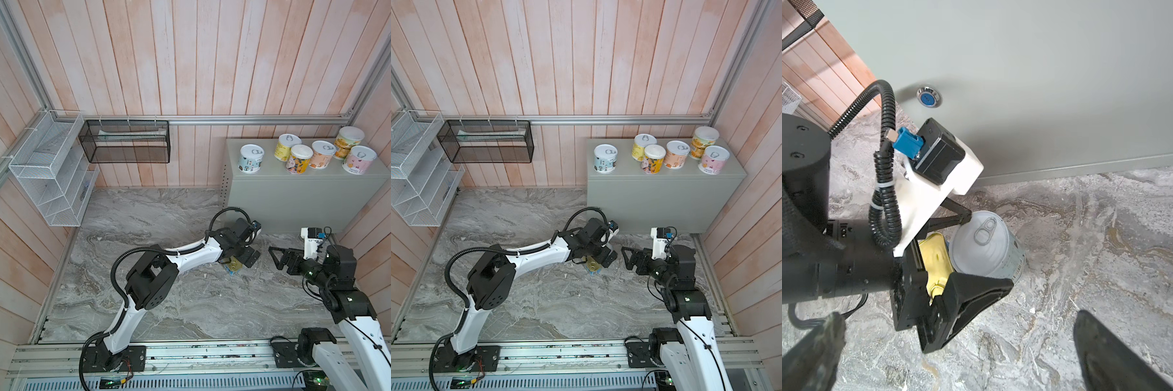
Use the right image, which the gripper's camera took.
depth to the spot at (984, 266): 263 millimetres.
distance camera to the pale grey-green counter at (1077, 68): 208 millimetres.
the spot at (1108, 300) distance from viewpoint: 257 millimetres.
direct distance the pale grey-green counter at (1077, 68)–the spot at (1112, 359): 200 millimetres.
